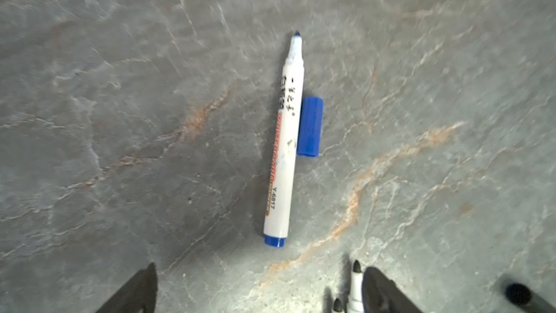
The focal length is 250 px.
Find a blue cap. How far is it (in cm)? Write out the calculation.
Position in the image: (310, 127)
Edge pixels: (307, 156), (313, 96)
Size in the image = sqrt((313 - 307)^2 + (156 - 96)^2) = 60 px
Real size: about 3.5 cm
Distance = focal length * real size / size in the image = 250 * 3.5 / 60 = 14.6 cm
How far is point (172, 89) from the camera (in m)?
0.157
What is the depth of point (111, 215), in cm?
14.6
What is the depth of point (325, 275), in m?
0.155
